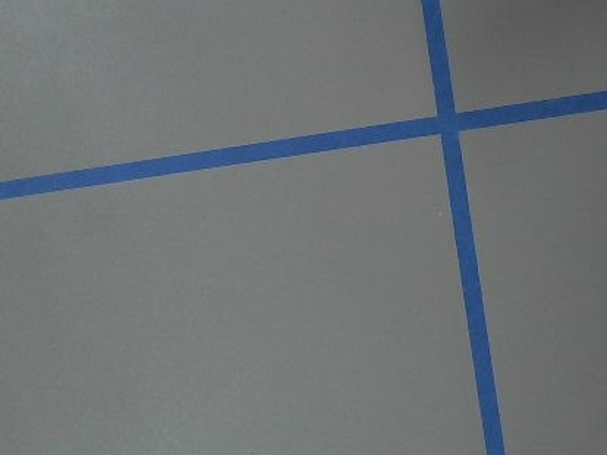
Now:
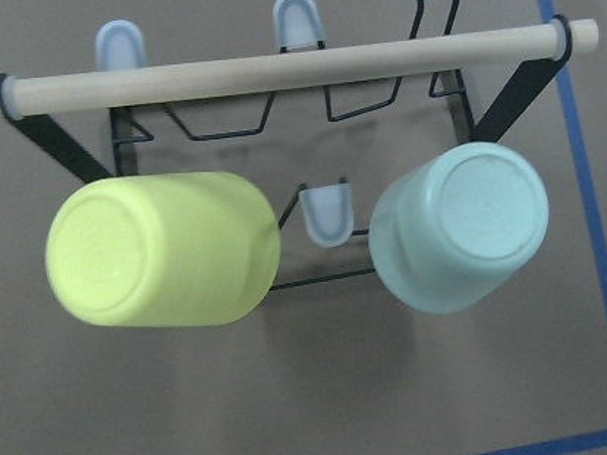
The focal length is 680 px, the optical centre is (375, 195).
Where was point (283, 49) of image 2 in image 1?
out of view
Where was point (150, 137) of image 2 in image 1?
out of view
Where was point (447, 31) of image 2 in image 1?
out of view
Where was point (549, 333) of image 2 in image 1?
out of view
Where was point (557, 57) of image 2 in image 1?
out of view
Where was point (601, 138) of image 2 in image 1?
out of view
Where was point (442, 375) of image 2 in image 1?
out of view
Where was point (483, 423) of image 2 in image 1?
out of view
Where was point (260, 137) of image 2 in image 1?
out of view
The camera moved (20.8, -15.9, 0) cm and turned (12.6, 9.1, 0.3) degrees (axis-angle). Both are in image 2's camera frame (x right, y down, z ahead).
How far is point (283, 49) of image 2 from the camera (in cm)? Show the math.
In image 1: out of view, so can't triangulate
Depth ~ 29.8 cm
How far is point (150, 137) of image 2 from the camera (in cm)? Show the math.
In image 1: out of view, so can't triangulate
Depth ~ 43.7 cm
